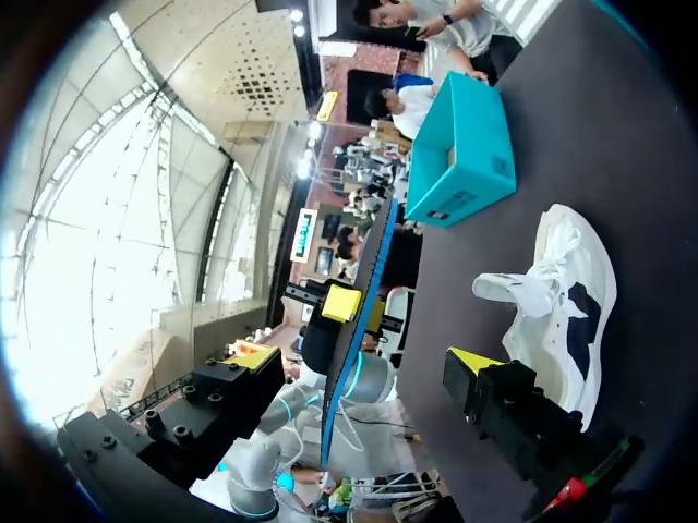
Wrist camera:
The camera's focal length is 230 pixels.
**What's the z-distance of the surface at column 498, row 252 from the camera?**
407 millimeters

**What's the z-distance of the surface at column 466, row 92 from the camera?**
357 millimeters

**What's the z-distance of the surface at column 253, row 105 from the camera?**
4478 millimeters

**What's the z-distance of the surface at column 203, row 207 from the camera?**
4541 millimeters

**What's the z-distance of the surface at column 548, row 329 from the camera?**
155 millimeters

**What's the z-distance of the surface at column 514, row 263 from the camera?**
353 millimeters

